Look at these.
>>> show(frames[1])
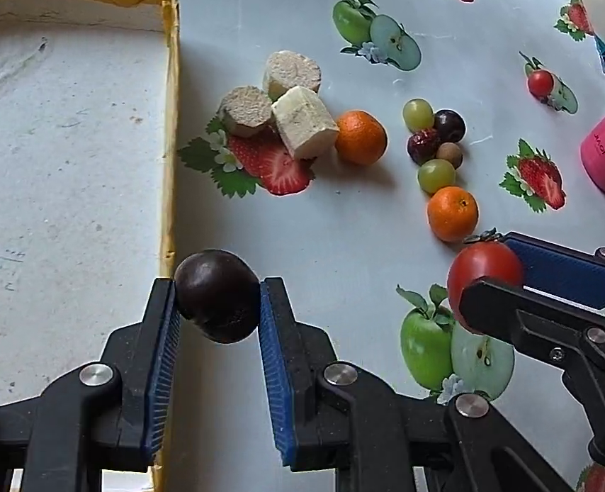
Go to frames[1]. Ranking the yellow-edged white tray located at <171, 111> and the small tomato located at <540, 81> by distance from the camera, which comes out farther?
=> The small tomato.
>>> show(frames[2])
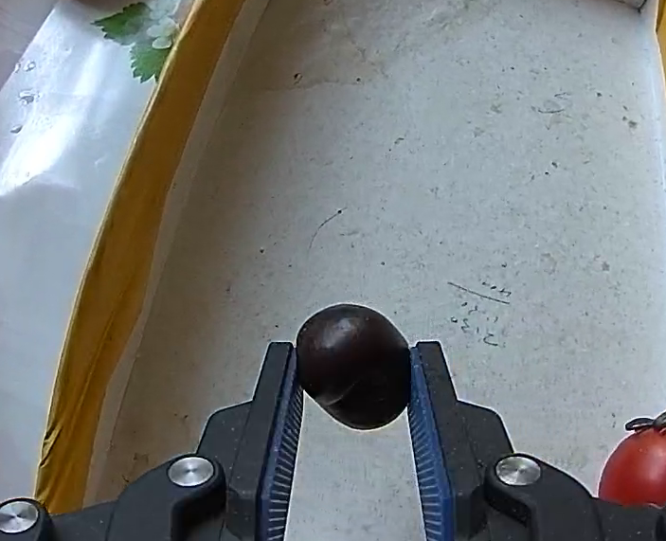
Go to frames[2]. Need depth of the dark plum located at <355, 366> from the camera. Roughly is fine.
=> About 0.11 m.
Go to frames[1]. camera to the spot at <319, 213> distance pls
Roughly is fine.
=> About 0.26 m.
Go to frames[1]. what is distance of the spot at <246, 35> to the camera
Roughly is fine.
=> About 0.30 m.
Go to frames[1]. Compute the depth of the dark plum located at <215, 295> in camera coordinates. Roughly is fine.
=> About 0.11 m.
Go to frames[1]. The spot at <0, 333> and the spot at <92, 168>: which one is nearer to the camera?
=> The spot at <0, 333>.
